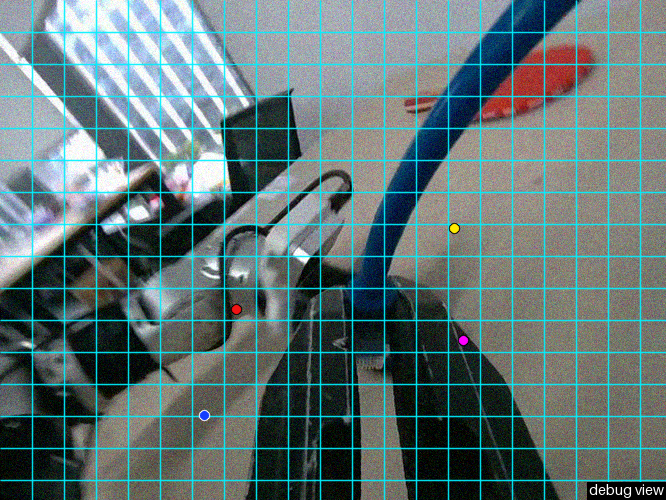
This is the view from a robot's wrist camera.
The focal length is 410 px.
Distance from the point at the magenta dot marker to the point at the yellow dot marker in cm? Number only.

27.6

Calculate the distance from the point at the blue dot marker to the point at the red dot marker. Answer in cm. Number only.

9.8

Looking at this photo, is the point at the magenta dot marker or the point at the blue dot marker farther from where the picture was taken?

point at the blue dot marker

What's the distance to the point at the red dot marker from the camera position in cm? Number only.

29.7

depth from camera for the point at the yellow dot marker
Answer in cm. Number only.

33.2

